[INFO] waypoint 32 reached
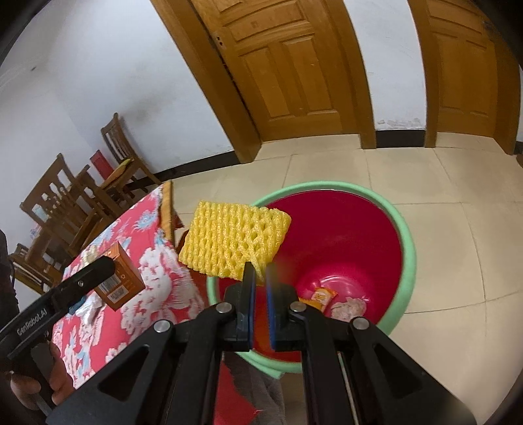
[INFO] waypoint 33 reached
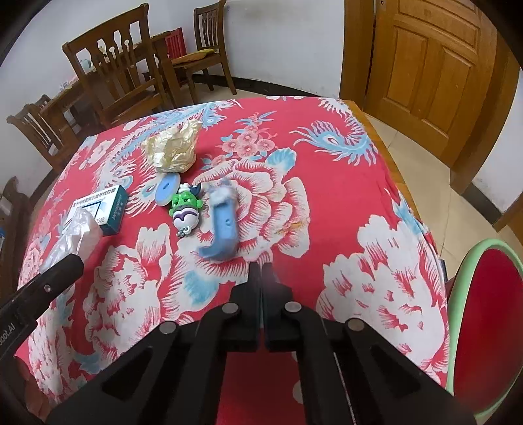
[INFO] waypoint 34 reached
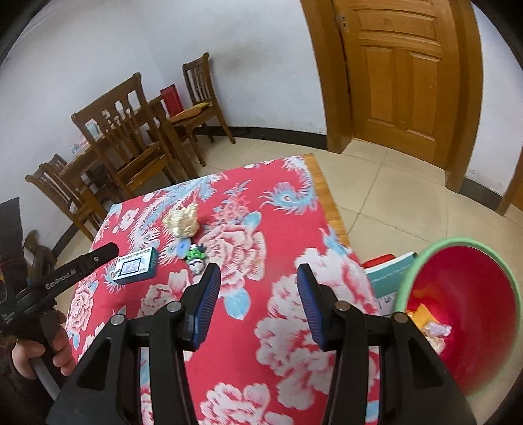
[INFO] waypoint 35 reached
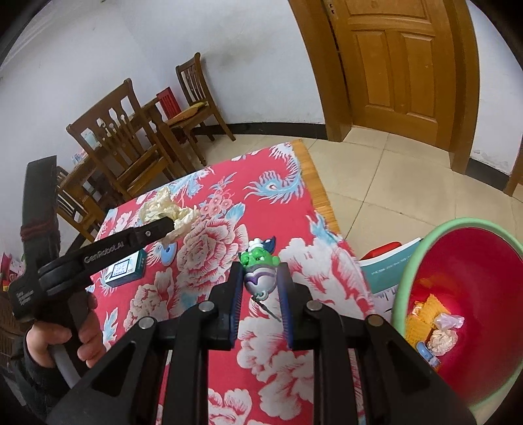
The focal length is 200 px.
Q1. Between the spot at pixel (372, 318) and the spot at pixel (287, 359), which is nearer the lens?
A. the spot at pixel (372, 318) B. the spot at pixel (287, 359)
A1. A

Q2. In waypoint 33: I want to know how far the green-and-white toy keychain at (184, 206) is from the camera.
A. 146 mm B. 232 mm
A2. A

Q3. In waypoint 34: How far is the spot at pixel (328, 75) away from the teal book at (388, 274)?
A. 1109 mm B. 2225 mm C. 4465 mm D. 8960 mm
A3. A

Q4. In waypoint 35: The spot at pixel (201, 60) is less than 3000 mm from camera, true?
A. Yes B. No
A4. A

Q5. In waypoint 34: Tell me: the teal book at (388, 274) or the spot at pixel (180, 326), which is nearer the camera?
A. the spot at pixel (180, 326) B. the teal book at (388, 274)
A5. A

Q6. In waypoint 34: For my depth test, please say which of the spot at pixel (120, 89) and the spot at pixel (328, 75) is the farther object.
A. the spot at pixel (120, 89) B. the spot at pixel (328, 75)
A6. B

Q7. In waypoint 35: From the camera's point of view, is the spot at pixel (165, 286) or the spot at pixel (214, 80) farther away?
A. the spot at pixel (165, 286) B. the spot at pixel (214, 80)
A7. B

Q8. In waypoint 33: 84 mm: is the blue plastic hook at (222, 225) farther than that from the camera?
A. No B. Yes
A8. B

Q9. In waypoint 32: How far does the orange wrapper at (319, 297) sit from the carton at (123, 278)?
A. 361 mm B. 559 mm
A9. A

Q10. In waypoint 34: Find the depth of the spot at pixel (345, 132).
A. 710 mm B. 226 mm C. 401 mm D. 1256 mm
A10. D

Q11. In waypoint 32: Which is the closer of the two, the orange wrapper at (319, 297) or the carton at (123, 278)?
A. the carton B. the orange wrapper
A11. A

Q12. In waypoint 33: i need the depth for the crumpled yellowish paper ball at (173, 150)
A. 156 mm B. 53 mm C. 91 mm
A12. A

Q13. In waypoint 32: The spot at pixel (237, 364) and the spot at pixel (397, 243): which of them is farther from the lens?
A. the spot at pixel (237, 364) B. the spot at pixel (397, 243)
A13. A

